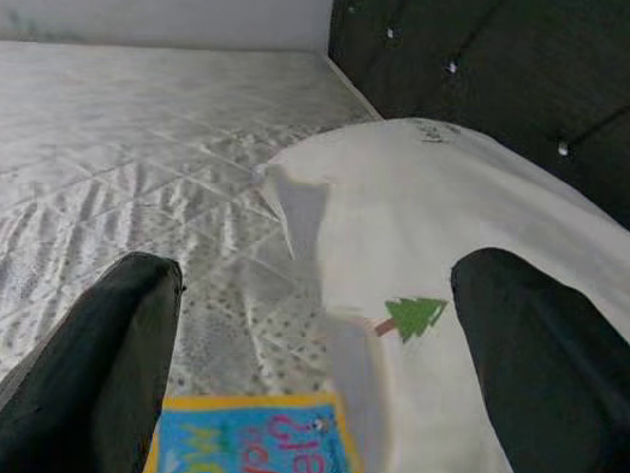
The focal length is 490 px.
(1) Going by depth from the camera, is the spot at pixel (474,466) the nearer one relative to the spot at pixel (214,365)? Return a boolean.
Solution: True
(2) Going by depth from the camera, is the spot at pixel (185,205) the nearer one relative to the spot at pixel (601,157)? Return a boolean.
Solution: False
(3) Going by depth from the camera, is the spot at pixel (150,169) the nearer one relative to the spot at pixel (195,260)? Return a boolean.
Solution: False
